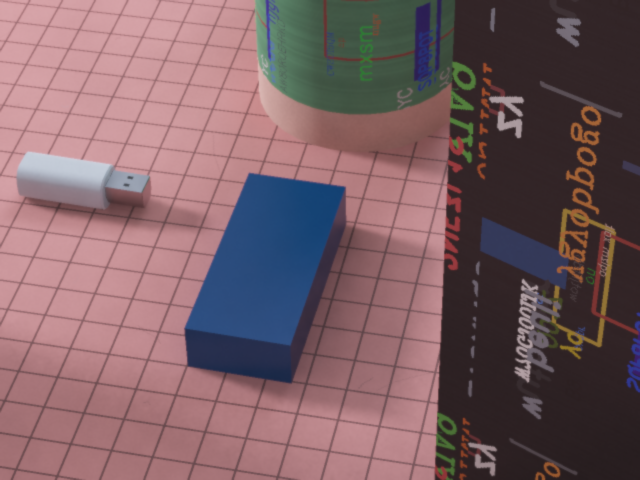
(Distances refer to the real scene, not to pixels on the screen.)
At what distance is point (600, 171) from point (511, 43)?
0.031 meters

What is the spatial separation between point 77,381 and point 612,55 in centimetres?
21.3

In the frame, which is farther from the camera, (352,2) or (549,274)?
(352,2)

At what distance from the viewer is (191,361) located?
49.3cm

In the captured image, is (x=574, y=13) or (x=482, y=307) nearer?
(x=574, y=13)

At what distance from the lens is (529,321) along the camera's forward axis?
0.389 metres

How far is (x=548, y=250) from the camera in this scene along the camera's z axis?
1.222 ft

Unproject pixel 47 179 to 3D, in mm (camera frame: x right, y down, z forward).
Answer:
(-82, -18, 540)

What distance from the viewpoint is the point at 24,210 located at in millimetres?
545

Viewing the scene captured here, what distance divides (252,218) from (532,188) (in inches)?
6.52

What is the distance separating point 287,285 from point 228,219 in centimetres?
5.1

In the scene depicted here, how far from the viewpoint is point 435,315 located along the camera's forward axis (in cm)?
50.9

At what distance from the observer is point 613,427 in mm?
392

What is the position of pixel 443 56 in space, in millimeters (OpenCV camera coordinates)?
(38, -57, 553)

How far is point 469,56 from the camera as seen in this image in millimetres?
355

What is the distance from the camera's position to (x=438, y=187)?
1.805 feet

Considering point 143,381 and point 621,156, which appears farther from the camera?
point 143,381
